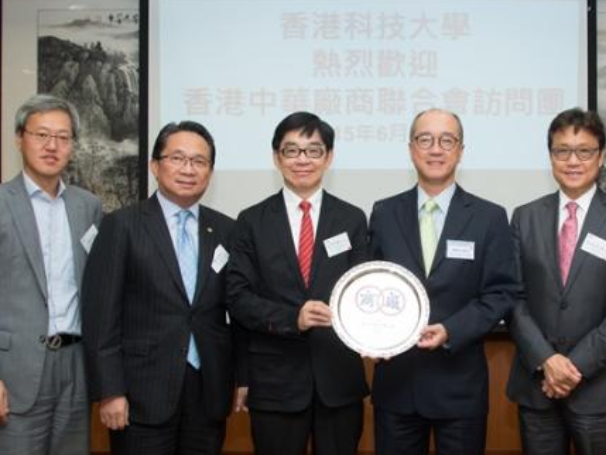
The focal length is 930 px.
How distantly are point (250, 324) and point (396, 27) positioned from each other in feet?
10.5

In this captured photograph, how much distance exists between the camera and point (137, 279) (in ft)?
10.3

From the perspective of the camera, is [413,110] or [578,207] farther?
[413,110]

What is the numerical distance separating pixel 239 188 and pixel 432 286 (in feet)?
9.67

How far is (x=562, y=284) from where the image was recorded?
3049 millimetres

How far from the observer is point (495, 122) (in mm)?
5702

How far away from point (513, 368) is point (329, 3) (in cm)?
322

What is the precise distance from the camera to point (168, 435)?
10.5ft

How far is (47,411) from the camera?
3.19m

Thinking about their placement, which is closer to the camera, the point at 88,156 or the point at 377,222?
the point at 377,222

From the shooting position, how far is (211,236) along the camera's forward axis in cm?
323

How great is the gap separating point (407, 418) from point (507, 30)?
3.30m

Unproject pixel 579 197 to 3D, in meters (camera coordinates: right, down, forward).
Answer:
(0.95, -0.10, 3.11)

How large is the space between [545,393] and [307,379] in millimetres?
806

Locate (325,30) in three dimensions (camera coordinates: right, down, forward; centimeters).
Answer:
(15, -122, 578)

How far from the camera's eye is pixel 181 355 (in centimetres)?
312

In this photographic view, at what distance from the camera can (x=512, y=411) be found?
223 inches

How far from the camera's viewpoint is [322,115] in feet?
19.0

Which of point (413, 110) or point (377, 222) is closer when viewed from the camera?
point (377, 222)

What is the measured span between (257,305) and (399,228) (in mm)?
540

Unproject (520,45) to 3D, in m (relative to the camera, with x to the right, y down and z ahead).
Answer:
(1.35, -1.13, 5.67)
